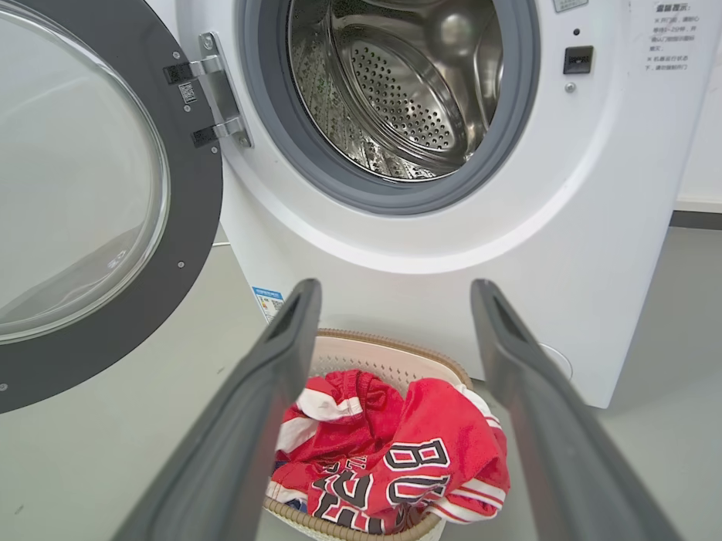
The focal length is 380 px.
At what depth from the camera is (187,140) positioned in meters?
0.48

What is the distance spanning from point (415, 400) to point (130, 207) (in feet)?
1.30

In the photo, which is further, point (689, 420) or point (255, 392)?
point (689, 420)

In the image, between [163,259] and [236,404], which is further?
[163,259]

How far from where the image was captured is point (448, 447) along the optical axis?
13.45 inches

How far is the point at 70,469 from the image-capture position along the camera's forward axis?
25.62 inches

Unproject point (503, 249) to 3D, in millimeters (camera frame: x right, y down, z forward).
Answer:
(165, -25, 429)

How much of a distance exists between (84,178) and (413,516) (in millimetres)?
486

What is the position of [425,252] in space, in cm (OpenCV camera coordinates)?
(8.6, -2.4, 50.0)

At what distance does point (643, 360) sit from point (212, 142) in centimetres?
74.2

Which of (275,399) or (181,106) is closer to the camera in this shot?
(275,399)

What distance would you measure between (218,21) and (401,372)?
502mm

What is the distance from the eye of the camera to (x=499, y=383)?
0.274 ft

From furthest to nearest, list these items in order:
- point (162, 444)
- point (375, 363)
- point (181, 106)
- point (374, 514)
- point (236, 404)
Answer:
point (162, 444)
point (375, 363)
point (181, 106)
point (374, 514)
point (236, 404)

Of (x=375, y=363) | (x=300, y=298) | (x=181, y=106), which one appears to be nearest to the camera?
(x=300, y=298)

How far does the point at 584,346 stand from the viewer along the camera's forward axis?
1.505ft

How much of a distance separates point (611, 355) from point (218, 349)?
71.9 cm

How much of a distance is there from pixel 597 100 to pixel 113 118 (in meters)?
0.48

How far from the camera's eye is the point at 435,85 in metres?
0.73

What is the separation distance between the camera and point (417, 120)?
779 millimetres

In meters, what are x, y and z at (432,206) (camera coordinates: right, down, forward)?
(0.086, -0.078, 0.455)

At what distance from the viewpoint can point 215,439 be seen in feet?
0.22

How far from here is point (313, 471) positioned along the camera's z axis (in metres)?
0.48
